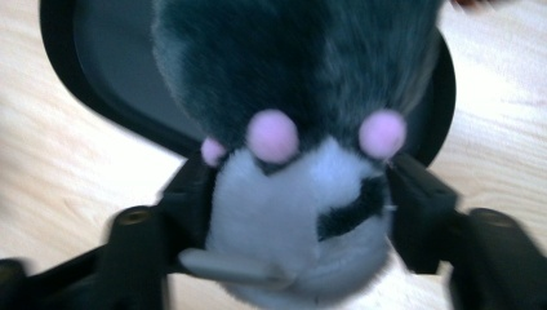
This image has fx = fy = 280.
How far is the grey-and-white plush toy at (x=303, y=160) away from the point at (x=25, y=155)?
[1] 11.4 in
[2] 6.7 in

[1]

Which one is closer up, the point at (x=25, y=155) or the grey-and-white plush toy at (x=303, y=160)?
[1] the point at (x=25, y=155)
[2] the grey-and-white plush toy at (x=303, y=160)

[2]

Along the viewing direction, how far away is the point at (x=81, y=162)?
[1] 6.6 in
[2] 9.5 in

[2]

Give the depth of the point at (x=38, y=88) relative to the camera.
[1] 9.5 in
[2] 6.5 in
[3] 14.0 in

[1]

